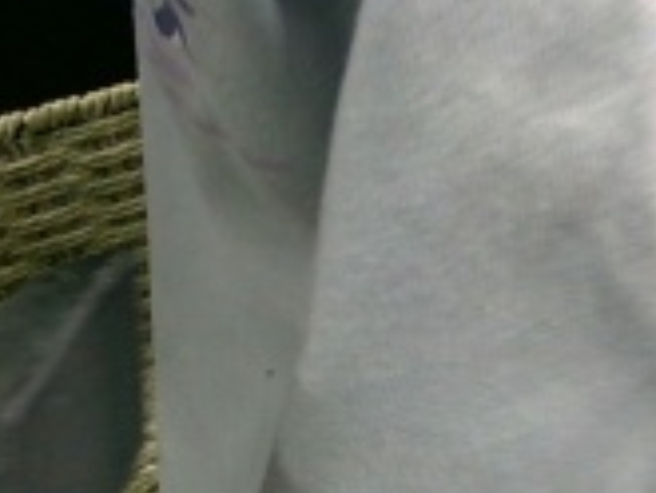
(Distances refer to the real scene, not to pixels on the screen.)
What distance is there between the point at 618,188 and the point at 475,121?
18mm

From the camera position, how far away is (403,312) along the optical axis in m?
0.09

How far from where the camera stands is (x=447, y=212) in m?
0.08

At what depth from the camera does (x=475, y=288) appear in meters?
0.09

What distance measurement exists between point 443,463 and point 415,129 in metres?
0.04

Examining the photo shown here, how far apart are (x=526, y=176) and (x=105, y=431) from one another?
0.05m

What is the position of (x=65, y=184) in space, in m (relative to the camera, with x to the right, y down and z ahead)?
(-0.093, -0.022, 0.310)

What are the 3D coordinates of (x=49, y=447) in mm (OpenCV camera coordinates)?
(-24, 17, 75)

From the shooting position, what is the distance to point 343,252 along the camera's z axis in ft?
0.28

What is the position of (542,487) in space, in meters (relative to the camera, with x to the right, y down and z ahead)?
(0.025, 0.028, 0.100)

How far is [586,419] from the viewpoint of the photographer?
99mm

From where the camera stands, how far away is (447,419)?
9.4 centimetres

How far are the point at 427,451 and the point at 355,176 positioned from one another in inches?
1.30

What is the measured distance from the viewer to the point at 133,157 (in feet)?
1.04

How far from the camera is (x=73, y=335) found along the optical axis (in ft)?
0.27

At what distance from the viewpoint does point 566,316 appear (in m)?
0.09
